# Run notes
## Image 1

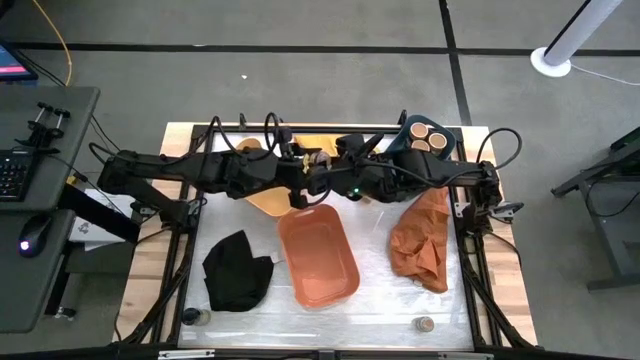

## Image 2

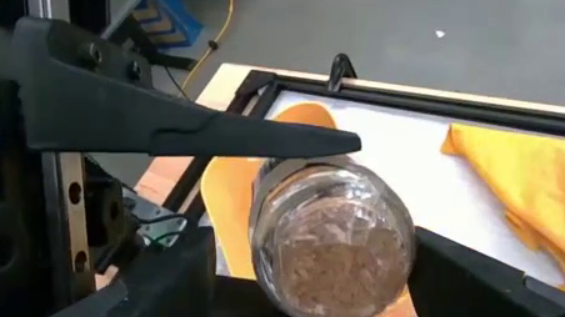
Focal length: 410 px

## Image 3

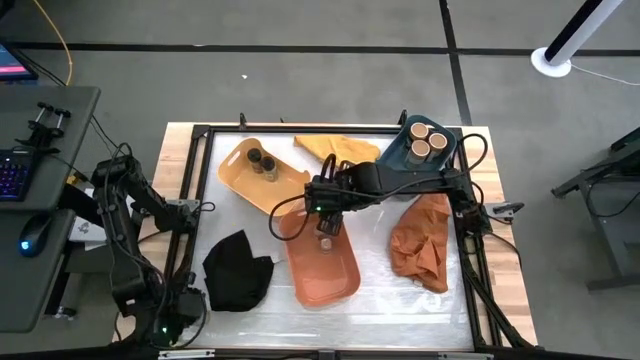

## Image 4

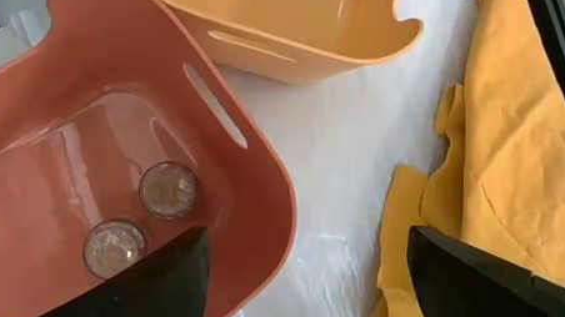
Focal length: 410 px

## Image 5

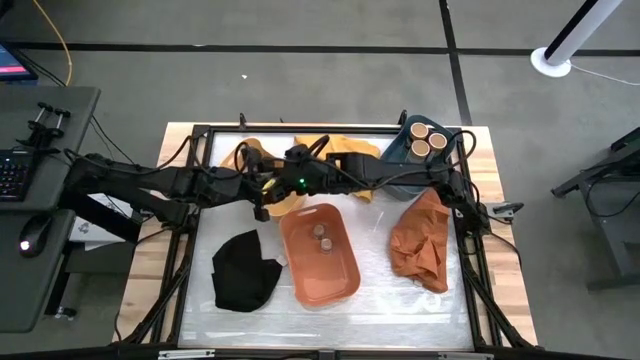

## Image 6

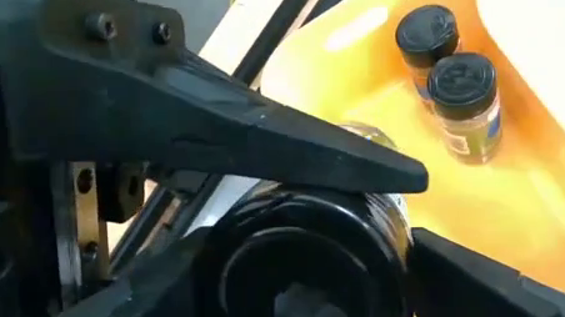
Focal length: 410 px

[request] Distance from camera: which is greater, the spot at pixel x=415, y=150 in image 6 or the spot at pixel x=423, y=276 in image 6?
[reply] The spot at pixel x=415, y=150 in image 6 is more distant.
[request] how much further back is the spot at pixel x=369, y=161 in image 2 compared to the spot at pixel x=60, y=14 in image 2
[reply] It's 45.7 cm farther away.
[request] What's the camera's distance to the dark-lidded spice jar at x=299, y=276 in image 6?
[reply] Depth: 8.2 cm.
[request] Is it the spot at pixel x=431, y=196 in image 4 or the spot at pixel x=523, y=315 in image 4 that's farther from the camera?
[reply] The spot at pixel x=431, y=196 in image 4 is deeper.
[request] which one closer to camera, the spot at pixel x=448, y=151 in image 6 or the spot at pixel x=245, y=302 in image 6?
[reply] Pretty sure it's the spot at pixel x=245, y=302 in image 6.
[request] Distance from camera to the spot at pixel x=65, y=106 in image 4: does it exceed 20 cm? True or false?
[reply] true
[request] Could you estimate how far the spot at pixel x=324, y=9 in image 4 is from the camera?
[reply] I'd estimate 35.8 cm.
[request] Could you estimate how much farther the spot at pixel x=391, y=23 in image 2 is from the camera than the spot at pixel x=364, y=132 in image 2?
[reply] Roughly 138.3 cm.
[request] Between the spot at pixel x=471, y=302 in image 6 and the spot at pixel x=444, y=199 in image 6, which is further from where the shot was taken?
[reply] The spot at pixel x=444, y=199 in image 6 is further away.
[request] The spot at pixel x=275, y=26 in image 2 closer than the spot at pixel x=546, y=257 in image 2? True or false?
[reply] false
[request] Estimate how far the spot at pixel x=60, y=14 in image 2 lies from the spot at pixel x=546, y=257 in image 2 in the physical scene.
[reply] Close to 47.1 cm.
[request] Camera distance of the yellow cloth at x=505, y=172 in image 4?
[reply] The yellow cloth at x=505, y=172 in image 4 sits about 33.8 cm away.
